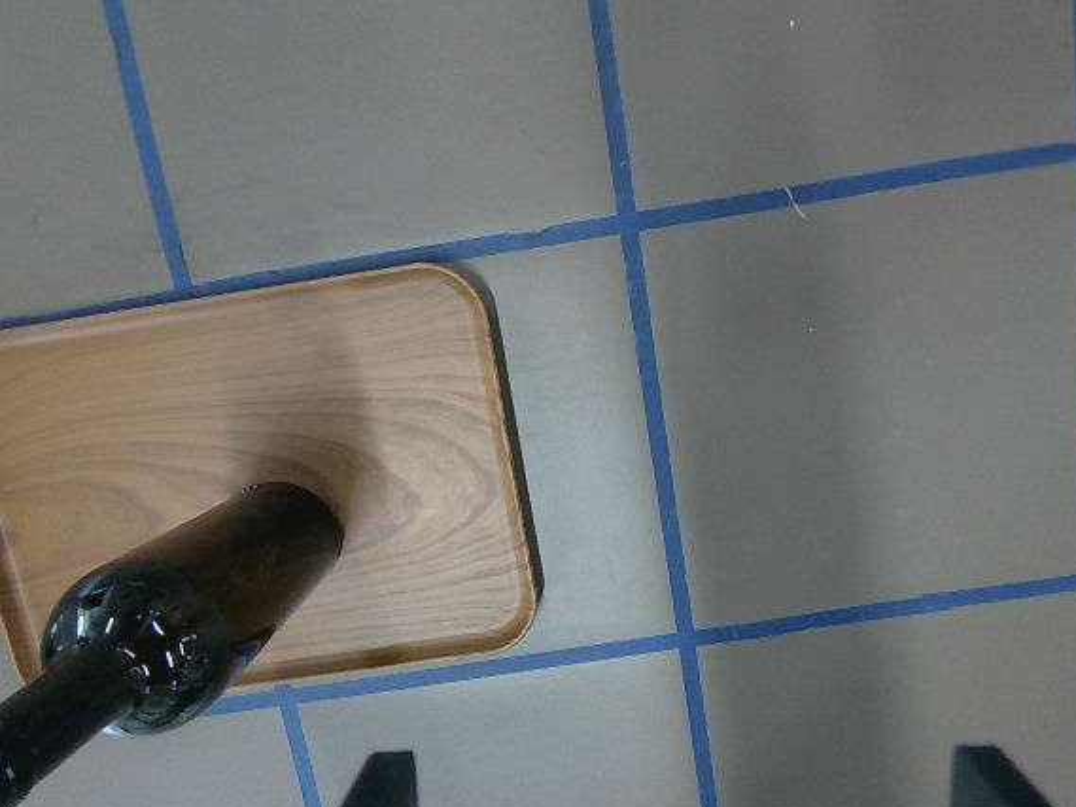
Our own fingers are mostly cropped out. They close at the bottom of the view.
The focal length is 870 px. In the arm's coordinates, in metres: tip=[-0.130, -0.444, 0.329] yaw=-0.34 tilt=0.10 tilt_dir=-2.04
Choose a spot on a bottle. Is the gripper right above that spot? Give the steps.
Bottle: at (148, 637)
Spot straight below the gripper: (640, 437)
Offset right in the picture: about -0.183 m
Offset up in the picture: about -0.039 m
Picture right, in the arm's axes = (cos(yaw), sin(yaw)) = (cos(-0.34), sin(-0.34)) = (0.943, -0.333)
Picture up, in the arm's axes = (-sin(yaw), cos(yaw)) = (0.333, 0.943)
Move = offset right * picture right + offset up * picture up = -0.183 * (0.943, -0.333) + (-0.039) * (0.333, 0.943) = (-0.186, 0.024) m
Goal = tip + move = (-0.130, -0.444) + (-0.186, 0.024) = (-0.316, -0.420) m
Distance to move = sqrt((-0.186)^2 + 0.024^2) = 0.188 m
Lined up (within 0.02 m)? 0.188 >= 0.02, so no
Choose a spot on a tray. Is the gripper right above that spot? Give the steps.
Tray: at (350, 388)
Spot straight below the gripper: (640, 437)
Offset right in the picture: about -0.159 m
Offset up in the picture: about 0.029 m
Picture right, in the arm's axes = (cos(yaw), sin(yaw)) = (cos(-0.34), sin(-0.34)) = (0.943, -0.333)
Picture up, in the arm's axes = (-sin(yaw), cos(yaw)) = (0.333, 0.943)
Move = offset right * picture right + offset up * picture up = -0.159 * (0.943, -0.333) + 0.029 * (0.333, 0.943) = (-0.140, 0.080) m
Goal = tip + move = (-0.130, -0.444) + (-0.140, 0.080) = (-0.270, -0.364) m
Distance to move = sqrt((-0.140)^2 + 0.080^2) = 0.161 m
Lined up (within 0.02 m)? 0.161 >= 0.02, so no
